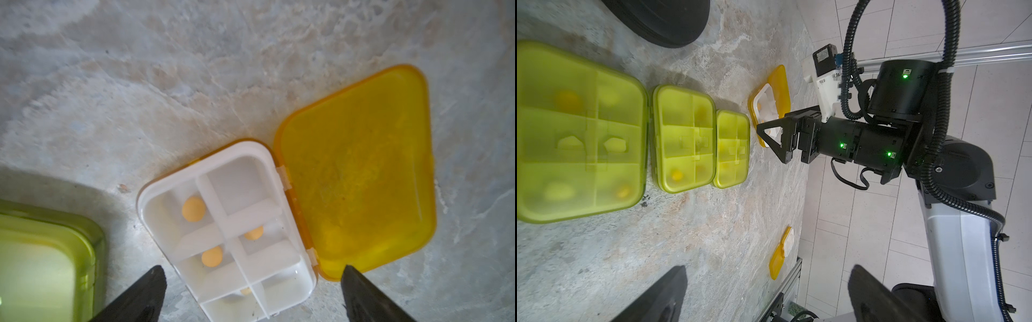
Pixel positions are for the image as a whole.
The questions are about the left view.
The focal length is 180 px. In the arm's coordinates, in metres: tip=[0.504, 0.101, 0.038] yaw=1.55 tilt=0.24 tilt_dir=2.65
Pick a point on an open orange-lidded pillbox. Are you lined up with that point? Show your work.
Open orange-lidded pillbox: at (222, 231)
Going straight down, the gripper lands at: (247, 250)
Offset right in the image ≈ -0.015 m
Offset up in the image ≈ 0.013 m
Image right, in the arm's axes = (cos(yaw), sin(yaw)) = (cos(1.55), sin(1.55)) = (0.021, 1.000)
Image up, in the arm's axes = (-sin(yaw), cos(yaw)) = (-1.000, 0.021)
Move = offset right × image right + offset up × image up = -0.015 × (0.021, 1.000) + 0.013 × (-1.000, 0.021) = (-0.013, -0.015) m
New position = tip + move = (0.504, 0.101) + (-0.013, -0.015) = (0.491, 0.086) m
Distance to move = √((-0.013)² + (-0.015)²) = 0.01985 m
Lined up (within 0.02 m)? 0.01985 < 0.02, so yes
